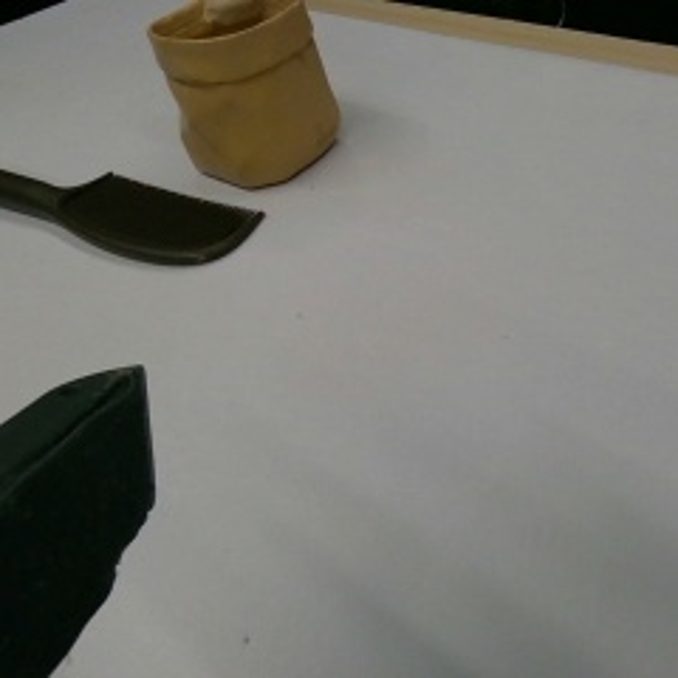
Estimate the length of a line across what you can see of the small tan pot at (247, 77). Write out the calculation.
Real size ~ 7.3 cm
Edge pixels: (181, 111), (321, 65)
Size in the image = sqrt((321 - 181)**2 + (111 - 65)**2) = 147 px
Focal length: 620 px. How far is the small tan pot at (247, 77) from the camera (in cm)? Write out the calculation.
Depth = focal length * real size / size in the image = 620 * 7.3 / 147 = 30.8 cm
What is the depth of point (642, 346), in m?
0.220
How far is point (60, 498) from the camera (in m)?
0.067
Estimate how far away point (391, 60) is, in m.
0.425
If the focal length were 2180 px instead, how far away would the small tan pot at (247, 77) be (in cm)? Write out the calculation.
Depth = focal length * real size / size in the image = 2180 * 7.3 / 147 = 108.3 cm
